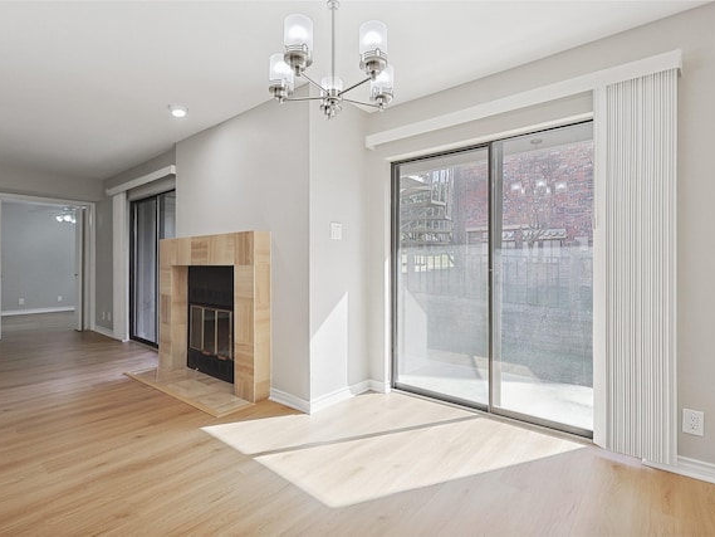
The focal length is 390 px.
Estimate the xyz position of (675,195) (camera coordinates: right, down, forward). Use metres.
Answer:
(1.71, -0.39, 2.14)

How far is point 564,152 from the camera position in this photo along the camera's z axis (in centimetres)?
266

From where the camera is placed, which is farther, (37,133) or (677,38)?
(37,133)

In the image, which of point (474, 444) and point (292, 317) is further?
point (292, 317)

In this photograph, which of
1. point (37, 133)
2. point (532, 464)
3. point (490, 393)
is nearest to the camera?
point (532, 464)

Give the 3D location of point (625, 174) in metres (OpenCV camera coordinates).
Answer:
(1.54, -0.54, 2.29)

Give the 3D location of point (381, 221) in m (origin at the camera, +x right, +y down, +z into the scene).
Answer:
(0.21, -0.42, 3.49)

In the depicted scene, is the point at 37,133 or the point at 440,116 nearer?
the point at 440,116

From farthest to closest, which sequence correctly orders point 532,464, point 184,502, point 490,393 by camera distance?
1. point 490,393
2. point 532,464
3. point 184,502

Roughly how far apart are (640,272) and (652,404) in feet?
2.42

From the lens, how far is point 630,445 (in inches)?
90.3

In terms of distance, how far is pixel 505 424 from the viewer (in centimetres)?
281

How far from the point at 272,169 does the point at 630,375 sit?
2.90m

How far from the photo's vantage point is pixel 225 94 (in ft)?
10.5

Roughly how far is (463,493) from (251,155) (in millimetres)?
3011

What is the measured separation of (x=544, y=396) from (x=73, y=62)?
4.03 metres

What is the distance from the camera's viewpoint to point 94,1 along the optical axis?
2.06 metres

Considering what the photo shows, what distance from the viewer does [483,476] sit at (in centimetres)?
215

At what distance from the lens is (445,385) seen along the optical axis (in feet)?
10.7

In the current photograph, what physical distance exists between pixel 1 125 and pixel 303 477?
450cm

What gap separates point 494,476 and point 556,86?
2.40 metres

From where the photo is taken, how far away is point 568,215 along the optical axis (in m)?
2.64

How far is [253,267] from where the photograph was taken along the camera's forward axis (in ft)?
10.4
